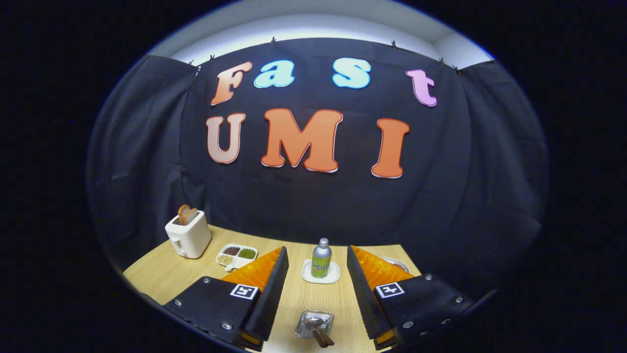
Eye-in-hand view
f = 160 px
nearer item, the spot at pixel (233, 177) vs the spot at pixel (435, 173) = spot at pixel (435, 173)
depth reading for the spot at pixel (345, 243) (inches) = 30.7
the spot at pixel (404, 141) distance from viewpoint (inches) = 24.1
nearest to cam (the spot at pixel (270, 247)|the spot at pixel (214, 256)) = spot at pixel (214, 256)
